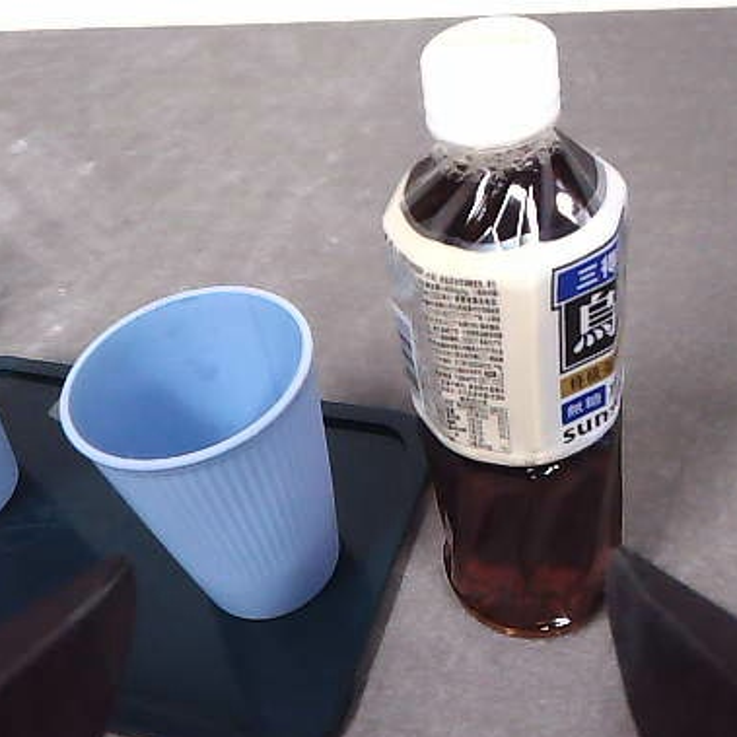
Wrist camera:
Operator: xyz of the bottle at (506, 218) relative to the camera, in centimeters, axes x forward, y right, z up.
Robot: (20.0, 3.1, 3.5)
